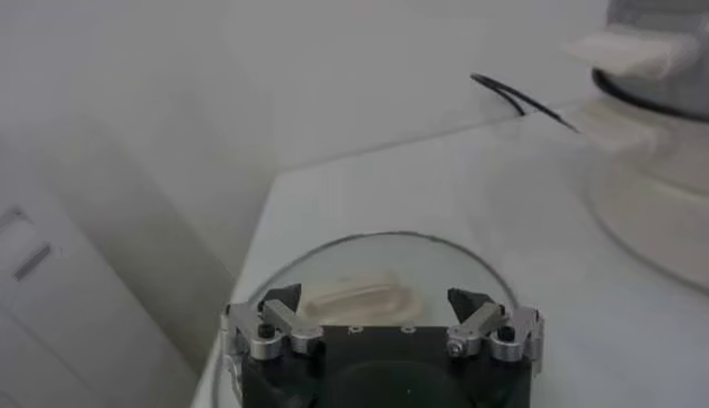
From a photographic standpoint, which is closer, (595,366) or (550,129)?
(595,366)

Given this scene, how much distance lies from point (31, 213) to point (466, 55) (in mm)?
647

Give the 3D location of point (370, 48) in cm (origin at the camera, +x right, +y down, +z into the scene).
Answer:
(2.2, -23.8, 55.0)

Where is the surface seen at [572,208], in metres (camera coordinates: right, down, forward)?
(0.234, 0.004, 0.393)

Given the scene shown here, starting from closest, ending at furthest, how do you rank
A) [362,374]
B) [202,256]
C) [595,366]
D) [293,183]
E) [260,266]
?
[362,374], [595,366], [260,266], [293,183], [202,256]

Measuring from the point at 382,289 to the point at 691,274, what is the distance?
23.7 centimetres

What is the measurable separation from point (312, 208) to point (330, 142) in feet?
0.494

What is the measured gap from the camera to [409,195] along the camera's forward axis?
0.490 meters

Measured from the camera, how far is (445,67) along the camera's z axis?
568 mm

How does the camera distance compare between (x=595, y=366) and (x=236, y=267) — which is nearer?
(x=595, y=366)

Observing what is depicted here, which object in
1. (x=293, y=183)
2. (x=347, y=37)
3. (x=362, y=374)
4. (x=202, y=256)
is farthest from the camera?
(x=202, y=256)

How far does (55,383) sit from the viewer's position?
44.5 cm

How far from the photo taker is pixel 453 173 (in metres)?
0.509

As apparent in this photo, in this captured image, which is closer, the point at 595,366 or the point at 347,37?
the point at 595,366

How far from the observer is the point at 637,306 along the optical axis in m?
0.284

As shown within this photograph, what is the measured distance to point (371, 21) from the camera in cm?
53.2

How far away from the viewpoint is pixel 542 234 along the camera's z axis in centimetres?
37.3

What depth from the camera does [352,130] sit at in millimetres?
614

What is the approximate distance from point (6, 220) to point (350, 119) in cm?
47.4

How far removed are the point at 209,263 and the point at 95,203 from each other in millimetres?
227

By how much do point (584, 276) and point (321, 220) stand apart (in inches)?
12.04

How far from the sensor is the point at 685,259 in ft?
0.905

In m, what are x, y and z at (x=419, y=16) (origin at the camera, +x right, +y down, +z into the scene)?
(0.092, -0.277, 0.532)
